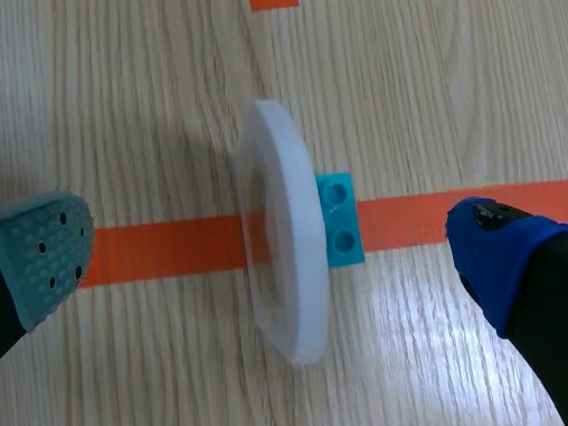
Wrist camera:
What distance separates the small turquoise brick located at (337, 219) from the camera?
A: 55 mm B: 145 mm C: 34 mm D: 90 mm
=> B
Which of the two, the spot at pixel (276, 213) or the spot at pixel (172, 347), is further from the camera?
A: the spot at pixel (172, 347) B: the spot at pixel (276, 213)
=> A
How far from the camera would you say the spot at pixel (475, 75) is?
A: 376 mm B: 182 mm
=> B
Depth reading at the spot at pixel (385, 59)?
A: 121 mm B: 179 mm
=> B
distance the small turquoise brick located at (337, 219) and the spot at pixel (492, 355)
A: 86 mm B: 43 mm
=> A
